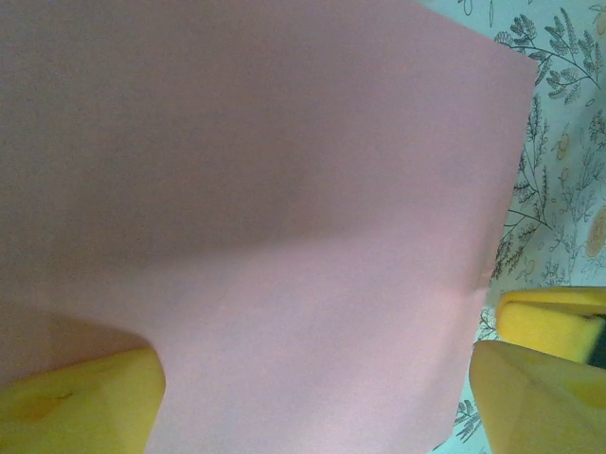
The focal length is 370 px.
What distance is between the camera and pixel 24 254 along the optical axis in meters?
0.072

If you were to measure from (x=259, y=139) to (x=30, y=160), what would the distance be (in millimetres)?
49

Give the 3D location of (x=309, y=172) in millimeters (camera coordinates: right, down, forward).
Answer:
(1, -16, 106)

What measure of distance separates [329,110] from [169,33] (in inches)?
1.79

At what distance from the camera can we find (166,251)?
88 mm

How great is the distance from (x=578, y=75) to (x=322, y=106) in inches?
6.31

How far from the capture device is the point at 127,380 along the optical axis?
0.079 m

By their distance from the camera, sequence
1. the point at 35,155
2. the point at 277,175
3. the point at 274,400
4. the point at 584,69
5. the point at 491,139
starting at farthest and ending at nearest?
1. the point at 584,69
2. the point at 491,139
3. the point at 274,400
4. the point at 277,175
5. the point at 35,155

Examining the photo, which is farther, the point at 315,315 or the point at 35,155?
the point at 315,315

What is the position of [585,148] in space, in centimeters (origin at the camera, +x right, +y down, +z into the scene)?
(16.1, -4.6, 21.0)

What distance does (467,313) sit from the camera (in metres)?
0.179

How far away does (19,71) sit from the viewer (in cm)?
6.5

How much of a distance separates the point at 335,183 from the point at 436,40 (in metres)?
0.060

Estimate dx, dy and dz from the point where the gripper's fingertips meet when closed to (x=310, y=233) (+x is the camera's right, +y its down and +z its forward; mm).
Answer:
(-1, -33, 18)

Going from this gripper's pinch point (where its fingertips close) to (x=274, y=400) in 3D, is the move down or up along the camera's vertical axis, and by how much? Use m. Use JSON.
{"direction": "down", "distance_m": 0.023}

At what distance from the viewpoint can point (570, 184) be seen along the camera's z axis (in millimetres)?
211

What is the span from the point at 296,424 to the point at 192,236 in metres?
0.082

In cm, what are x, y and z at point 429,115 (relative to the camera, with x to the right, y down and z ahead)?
(4.3, -3.9, 12.9)

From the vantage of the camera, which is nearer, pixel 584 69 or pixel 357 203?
pixel 357 203

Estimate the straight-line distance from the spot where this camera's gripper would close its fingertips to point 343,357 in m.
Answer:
0.045

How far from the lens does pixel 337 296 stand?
125 millimetres

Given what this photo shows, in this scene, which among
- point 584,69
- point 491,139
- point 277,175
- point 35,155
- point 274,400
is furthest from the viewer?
point 584,69

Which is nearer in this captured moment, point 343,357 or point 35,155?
point 35,155

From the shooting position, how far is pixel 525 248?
0.651 ft

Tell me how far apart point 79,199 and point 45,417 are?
0.040m

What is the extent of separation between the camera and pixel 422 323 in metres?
0.159

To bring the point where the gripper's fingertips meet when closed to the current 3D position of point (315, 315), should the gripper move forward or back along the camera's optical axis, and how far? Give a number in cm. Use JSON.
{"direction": "forward", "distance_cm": 2.8}
